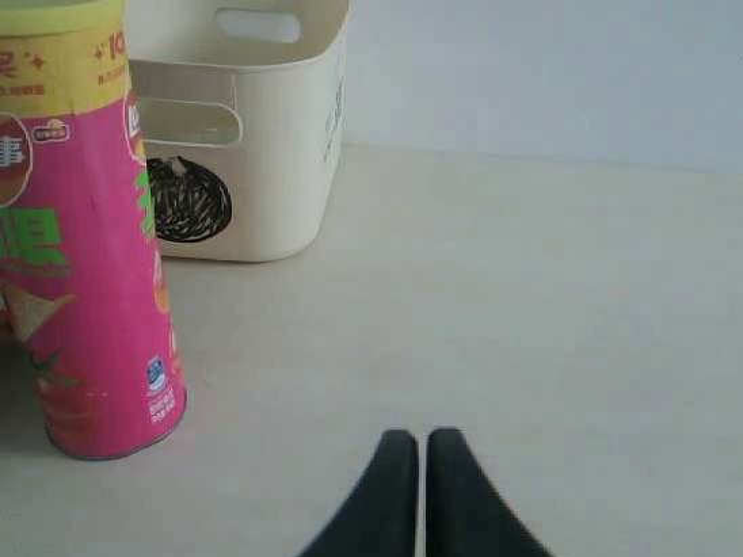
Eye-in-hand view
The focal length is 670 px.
Q1. Along the gripper's pointing direction, how far is the fingertip plane from the pink tube seen at <82, 271>, in inches? Number only.
A1. 6.0

Q2. In which lateral direction, left or right, does the pink tube seen at <82, 271> sit relative to the gripper?
A2. left

